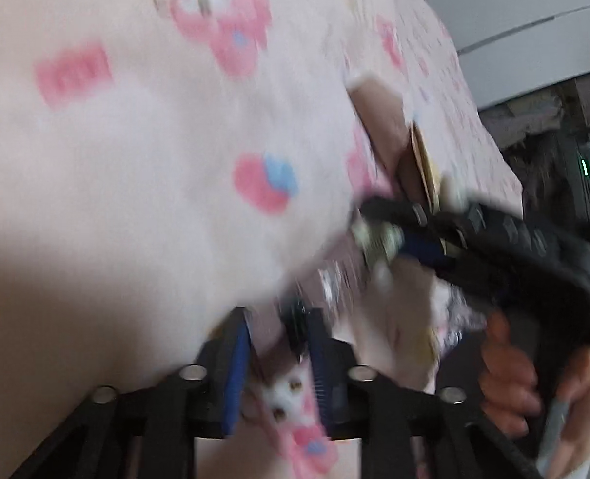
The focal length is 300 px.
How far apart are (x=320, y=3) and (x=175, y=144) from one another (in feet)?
0.613

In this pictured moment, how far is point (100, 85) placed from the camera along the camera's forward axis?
6.9cm

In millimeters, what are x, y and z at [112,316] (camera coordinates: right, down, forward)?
(-49, 21, 69)

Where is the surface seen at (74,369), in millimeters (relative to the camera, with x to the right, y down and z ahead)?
(-57, 34, 58)

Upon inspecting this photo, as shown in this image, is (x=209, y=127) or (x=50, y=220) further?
(x=209, y=127)

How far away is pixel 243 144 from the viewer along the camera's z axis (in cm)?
11.3

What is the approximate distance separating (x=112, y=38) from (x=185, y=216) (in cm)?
6.9

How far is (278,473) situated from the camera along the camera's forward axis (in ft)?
0.328

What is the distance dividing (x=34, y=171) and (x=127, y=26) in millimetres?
63

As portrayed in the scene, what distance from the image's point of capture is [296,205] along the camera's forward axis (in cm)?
13.2

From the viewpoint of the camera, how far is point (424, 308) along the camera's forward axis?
0.739 ft

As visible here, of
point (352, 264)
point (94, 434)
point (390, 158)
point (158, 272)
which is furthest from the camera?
point (390, 158)

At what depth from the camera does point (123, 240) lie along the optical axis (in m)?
0.075

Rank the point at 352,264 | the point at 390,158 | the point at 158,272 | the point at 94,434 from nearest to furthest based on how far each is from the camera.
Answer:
the point at 94,434
the point at 158,272
the point at 352,264
the point at 390,158

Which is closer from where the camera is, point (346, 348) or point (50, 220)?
point (50, 220)

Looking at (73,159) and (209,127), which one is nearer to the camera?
(73,159)

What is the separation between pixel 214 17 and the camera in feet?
0.342

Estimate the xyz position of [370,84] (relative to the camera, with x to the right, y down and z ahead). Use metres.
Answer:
(0.063, -0.127, 0.217)

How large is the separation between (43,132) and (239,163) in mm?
72

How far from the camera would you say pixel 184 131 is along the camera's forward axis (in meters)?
0.094

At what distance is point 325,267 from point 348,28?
0.677ft

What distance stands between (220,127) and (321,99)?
0.078 meters

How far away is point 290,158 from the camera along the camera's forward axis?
13.3 cm
